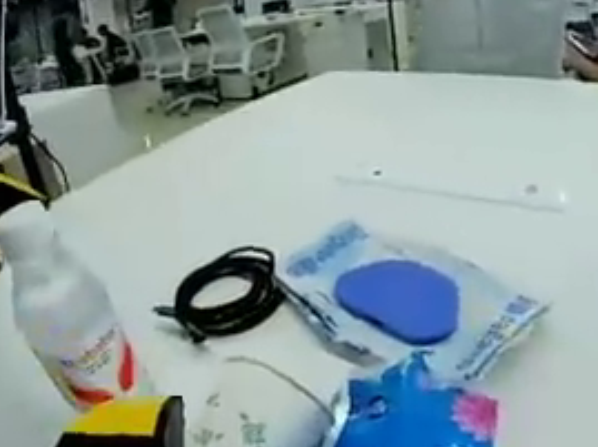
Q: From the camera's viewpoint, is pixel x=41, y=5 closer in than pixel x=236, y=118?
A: no
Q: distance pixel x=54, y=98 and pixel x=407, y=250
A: ~218.0 cm
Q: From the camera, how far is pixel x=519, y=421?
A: Maybe 25.1 cm.
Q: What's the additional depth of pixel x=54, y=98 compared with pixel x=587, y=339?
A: The gap is 174.4 cm.
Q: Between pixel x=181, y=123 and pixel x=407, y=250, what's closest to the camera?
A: Pixel x=407, y=250.
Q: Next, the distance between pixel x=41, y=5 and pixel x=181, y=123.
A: The distance is about 355.5 cm.
